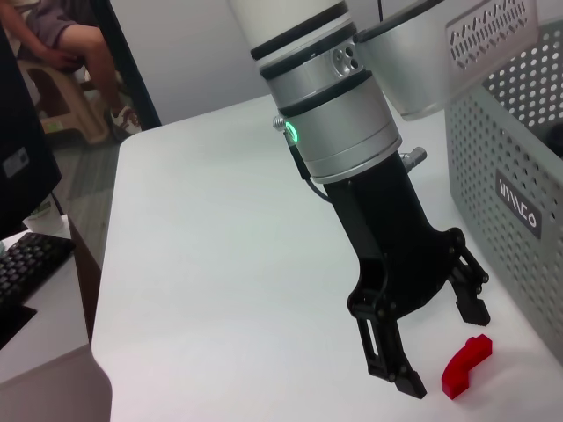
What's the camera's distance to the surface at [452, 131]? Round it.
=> 44cm
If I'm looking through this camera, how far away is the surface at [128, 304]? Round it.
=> 51cm
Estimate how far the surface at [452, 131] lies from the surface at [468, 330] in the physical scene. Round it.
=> 16cm
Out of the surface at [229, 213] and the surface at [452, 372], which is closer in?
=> The surface at [452, 372]
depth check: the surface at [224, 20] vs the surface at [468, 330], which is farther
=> The surface at [224, 20]
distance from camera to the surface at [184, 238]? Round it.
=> 56cm
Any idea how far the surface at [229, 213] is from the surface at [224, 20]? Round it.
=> 38cm
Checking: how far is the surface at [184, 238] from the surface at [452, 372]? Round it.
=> 31cm
